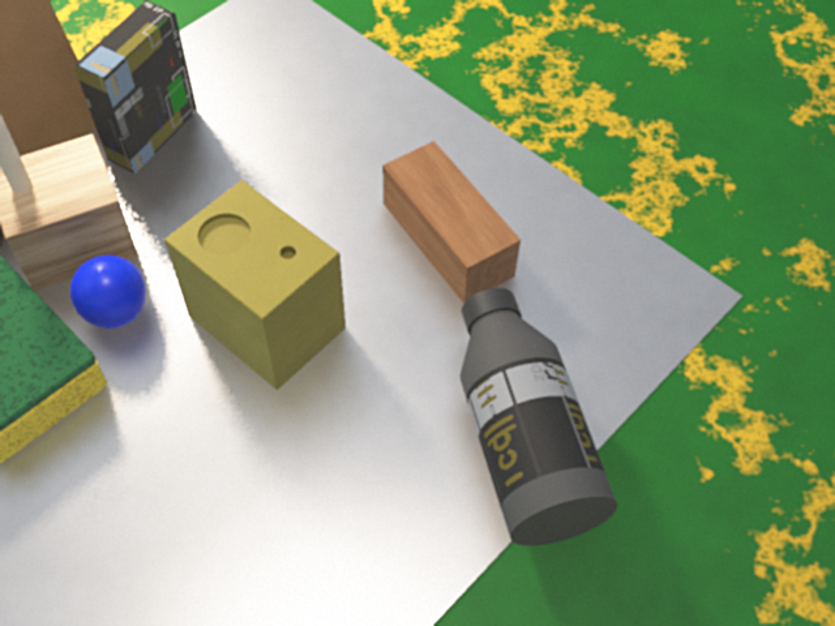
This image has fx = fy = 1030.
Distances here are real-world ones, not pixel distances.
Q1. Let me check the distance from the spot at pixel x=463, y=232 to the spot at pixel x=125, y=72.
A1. Approximately 21.2cm.

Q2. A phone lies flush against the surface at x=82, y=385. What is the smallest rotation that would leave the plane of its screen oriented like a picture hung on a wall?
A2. Approximately 1 deg.

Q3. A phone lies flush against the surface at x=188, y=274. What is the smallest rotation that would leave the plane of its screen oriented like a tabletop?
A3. Approximately 90 deg.

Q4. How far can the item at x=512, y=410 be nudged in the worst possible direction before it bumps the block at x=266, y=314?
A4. Approximately 6.3cm.

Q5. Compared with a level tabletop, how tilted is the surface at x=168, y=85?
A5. Approximately 90 deg.

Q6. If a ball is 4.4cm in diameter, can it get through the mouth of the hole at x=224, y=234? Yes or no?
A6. No.

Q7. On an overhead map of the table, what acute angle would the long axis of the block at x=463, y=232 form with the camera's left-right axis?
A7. Approximately 57 deg.

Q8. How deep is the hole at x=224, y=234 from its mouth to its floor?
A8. Approximately 0.3cm.

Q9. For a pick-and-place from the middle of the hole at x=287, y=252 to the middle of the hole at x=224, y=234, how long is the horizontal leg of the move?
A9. Approximately 3.5cm.

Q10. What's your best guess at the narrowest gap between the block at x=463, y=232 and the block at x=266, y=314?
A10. Approximately 6.5cm.

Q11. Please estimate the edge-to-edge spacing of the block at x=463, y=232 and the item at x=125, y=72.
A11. Approximately 14.2cm.

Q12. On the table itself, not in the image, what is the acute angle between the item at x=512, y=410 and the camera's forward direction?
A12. Approximately 16 deg.

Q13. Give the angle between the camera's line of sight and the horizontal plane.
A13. Approximately 57 deg.

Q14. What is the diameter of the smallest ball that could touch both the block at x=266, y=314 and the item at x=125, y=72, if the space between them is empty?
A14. Approximately 10.2cm.

